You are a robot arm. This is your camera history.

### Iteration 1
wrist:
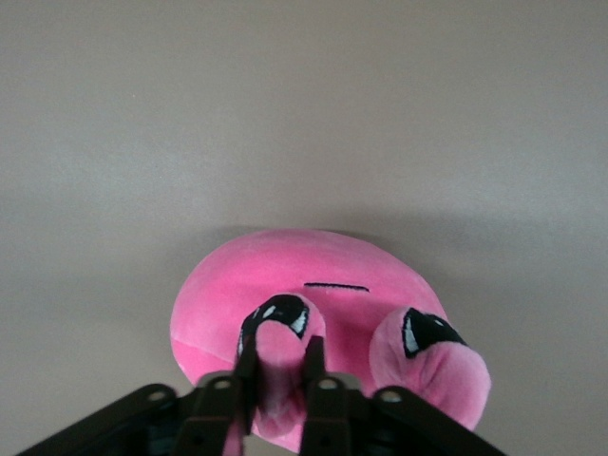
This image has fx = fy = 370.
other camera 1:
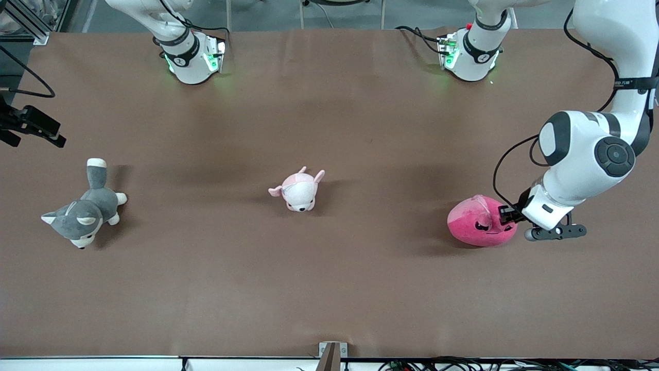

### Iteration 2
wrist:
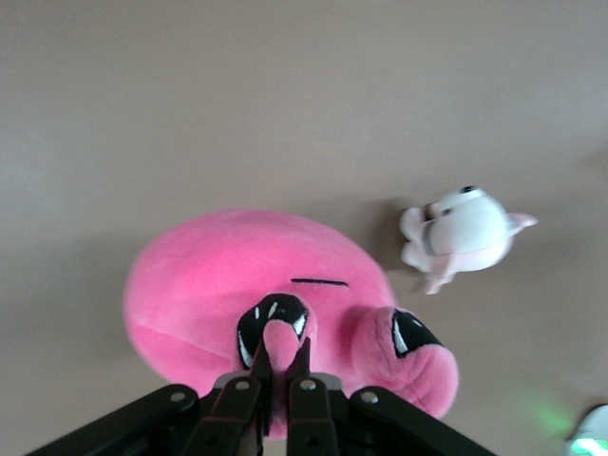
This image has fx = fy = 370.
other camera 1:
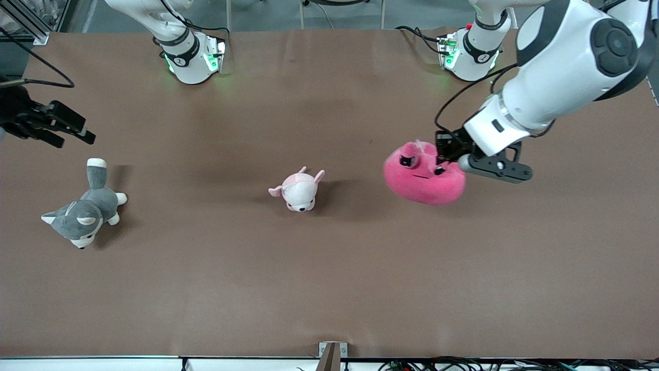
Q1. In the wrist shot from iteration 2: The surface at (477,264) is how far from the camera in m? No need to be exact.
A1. 0.47 m

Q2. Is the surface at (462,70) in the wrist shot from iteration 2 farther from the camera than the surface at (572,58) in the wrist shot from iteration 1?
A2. yes

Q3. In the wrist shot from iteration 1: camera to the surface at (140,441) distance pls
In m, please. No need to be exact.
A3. 0.10 m

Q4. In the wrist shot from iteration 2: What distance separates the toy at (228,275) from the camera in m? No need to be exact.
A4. 0.18 m

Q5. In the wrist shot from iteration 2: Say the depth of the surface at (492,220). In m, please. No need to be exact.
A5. 0.45 m

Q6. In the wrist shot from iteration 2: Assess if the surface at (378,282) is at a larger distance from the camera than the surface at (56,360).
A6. no

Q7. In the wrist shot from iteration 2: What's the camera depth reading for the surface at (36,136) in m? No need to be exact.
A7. 0.44 m

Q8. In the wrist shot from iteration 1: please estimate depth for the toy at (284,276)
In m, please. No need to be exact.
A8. 0.20 m

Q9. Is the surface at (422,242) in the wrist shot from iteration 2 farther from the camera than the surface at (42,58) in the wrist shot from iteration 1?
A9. yes

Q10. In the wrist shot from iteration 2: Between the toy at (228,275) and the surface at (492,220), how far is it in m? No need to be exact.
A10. 0.38 m

